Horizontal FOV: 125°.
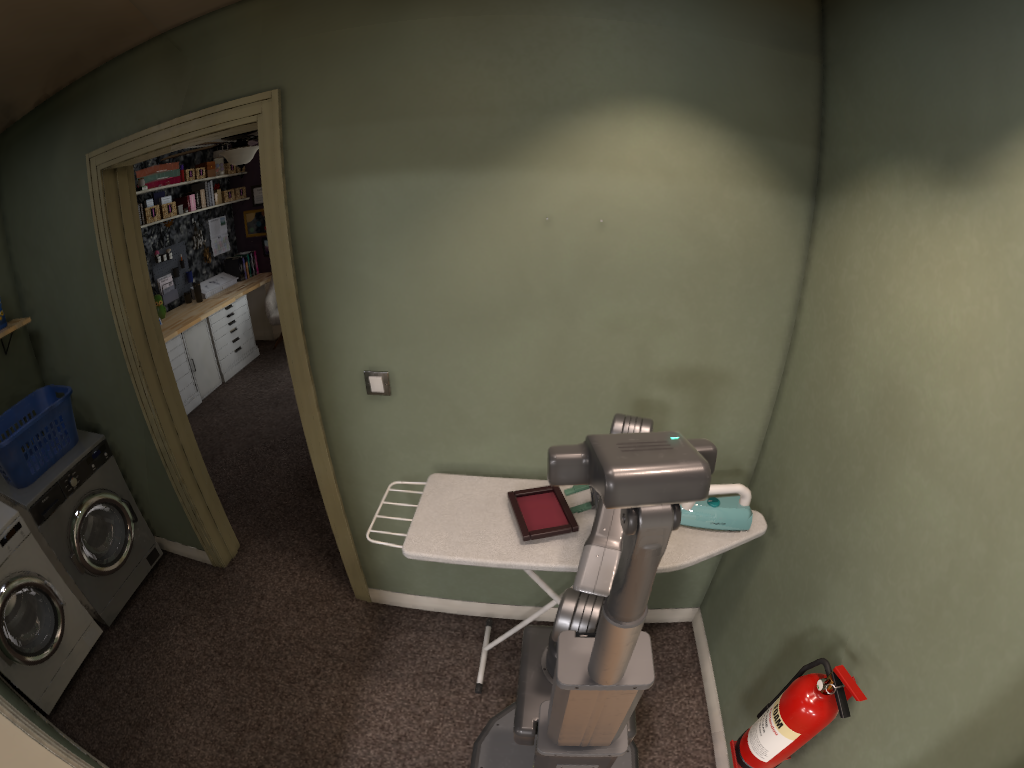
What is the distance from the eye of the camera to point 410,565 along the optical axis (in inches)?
73.99

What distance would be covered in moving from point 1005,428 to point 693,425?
1016 mm

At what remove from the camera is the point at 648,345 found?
133.4 centimetres

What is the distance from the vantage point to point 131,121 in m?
1.094

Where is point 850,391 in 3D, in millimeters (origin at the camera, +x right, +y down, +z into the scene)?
(829, 18, 944)

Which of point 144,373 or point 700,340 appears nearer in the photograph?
point 700,340

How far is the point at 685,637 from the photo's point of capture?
1.829m

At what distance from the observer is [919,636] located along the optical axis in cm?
56.1

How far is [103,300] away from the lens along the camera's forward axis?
1.432 metres

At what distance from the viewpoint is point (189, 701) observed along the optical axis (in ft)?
4.510

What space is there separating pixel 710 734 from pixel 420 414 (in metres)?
1.690

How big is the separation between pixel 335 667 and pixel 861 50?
2.775 metres

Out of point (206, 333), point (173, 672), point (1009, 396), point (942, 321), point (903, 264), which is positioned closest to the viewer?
point (1009, 396)

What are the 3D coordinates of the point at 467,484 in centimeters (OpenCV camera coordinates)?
(-14.6, 33.0, 151.2)

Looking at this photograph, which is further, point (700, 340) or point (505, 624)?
point (505, 624)

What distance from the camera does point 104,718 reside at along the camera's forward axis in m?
1.142

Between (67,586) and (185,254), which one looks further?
(185,254)

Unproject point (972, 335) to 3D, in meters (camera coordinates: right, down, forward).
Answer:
(0.800, -0.084, 0.533)

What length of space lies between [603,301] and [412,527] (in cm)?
85.8

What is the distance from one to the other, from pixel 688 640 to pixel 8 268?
3.880m

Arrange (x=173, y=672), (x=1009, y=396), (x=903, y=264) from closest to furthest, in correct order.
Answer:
(x=1009, y=396)
(x=903, y=264)
(x=173, y=672)

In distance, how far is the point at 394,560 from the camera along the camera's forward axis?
187.6cm

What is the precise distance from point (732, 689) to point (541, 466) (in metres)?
1.130
